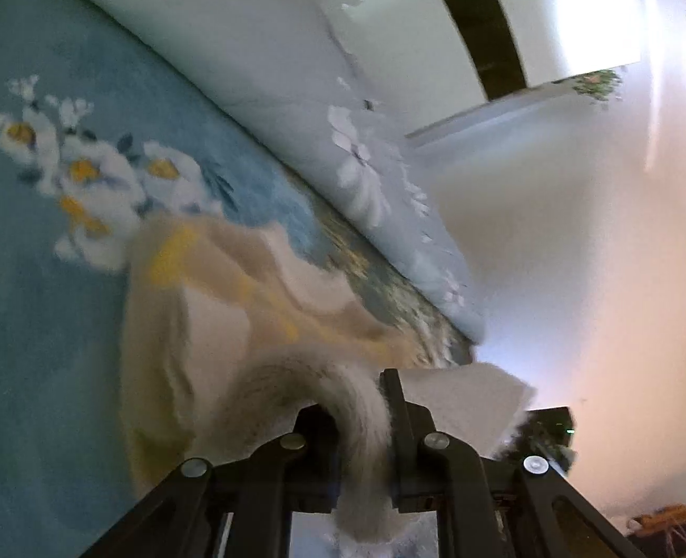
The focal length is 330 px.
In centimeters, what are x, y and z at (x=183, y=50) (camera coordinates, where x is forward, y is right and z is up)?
(24.6, -17.0, 24.0)

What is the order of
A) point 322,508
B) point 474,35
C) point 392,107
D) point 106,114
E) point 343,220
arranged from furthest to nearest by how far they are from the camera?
1. point 392,107
2. point 474,35
3. point 343,220
4. point 106,114
5. point 322,508

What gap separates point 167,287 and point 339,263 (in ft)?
0.968

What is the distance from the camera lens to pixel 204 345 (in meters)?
0.163

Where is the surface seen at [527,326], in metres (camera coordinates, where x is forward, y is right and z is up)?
(1.884, 1.226, -0.311)

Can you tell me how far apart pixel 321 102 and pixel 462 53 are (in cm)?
136.1

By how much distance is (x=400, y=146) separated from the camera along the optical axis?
3.375 ft

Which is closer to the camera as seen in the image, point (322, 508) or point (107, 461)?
point (322, 508)

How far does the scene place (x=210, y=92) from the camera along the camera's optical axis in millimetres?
294

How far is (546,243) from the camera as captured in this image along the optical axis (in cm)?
201.3

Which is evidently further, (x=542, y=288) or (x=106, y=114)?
(x=542, y=288)

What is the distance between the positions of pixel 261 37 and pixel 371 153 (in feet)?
1.080

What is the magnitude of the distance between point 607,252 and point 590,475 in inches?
58.54

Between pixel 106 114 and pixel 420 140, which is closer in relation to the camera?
pixel 106 114

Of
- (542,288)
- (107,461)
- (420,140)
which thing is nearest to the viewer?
(107,461)

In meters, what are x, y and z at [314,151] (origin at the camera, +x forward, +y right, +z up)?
(0.400, -0.039, 0.167)

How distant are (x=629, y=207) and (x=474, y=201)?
1349 millimetres

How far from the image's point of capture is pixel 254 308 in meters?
0.220

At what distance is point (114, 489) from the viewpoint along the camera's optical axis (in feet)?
0.372

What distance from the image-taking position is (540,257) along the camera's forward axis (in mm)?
2009

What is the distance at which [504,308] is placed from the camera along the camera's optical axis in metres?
2.033

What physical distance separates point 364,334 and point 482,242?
7.467 ft

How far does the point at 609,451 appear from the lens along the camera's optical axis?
4.016 feet
